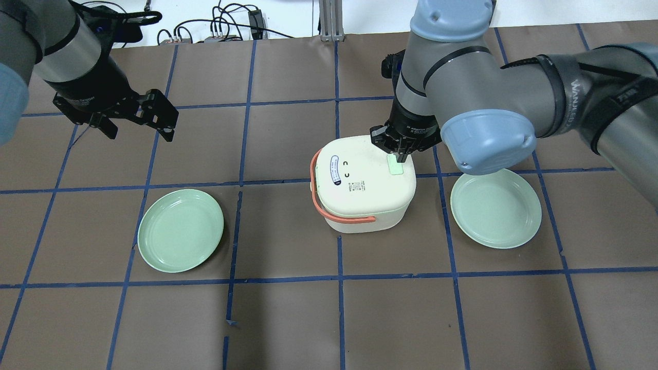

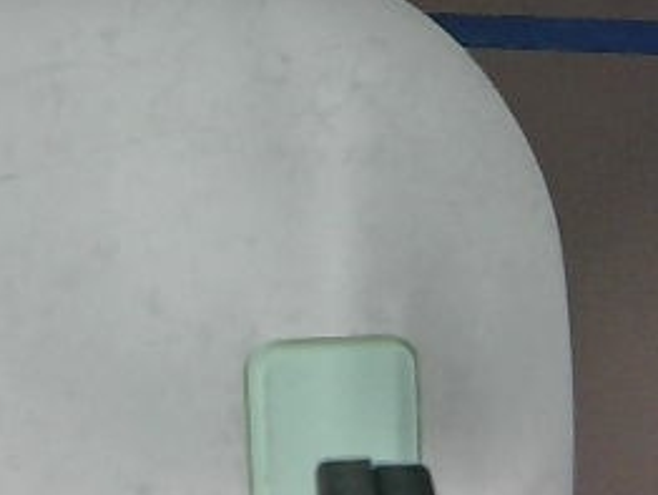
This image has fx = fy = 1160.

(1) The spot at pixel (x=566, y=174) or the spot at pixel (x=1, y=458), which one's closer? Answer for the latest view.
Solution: spot at pixel (x=1, y=458)
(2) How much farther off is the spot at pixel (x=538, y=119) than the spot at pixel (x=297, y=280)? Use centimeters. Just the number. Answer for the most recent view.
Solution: 17.9
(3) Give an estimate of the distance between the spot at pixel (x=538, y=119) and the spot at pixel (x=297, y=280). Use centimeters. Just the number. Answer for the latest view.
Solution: 19.7
